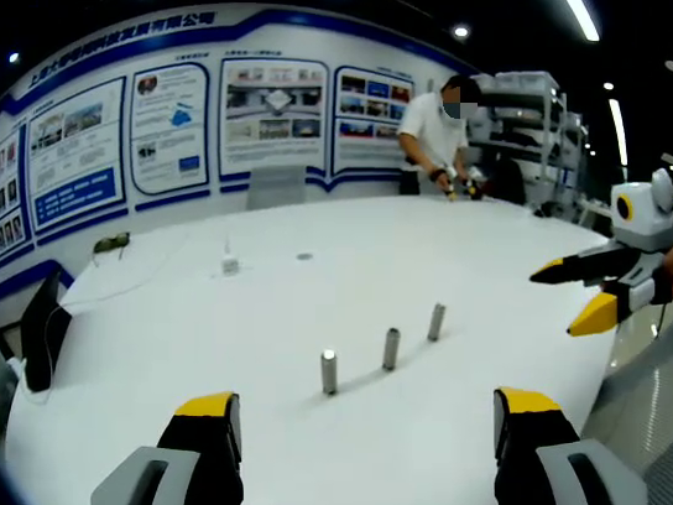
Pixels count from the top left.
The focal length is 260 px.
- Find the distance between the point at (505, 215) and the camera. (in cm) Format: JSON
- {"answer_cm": 111.8}
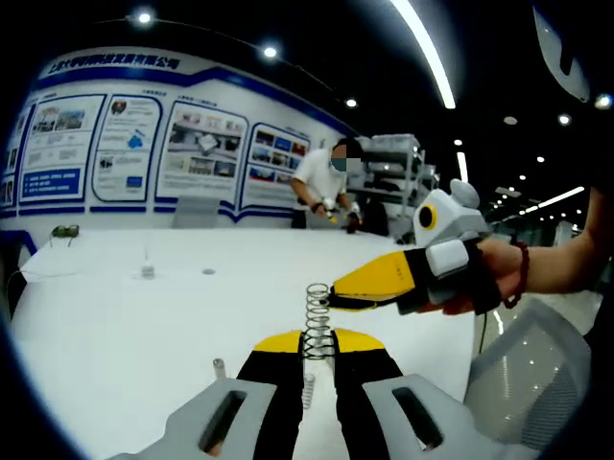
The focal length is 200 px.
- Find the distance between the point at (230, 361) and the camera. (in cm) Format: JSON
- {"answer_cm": 21.9}
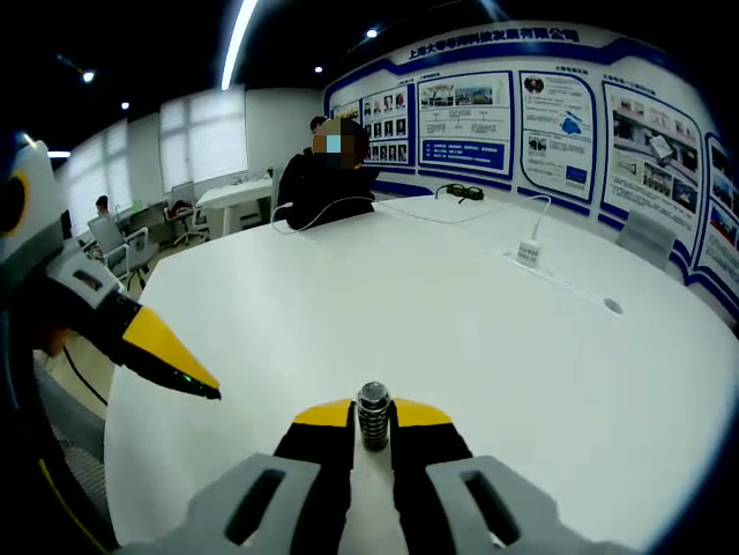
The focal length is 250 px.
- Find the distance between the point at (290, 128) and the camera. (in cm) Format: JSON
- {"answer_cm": 360.5}
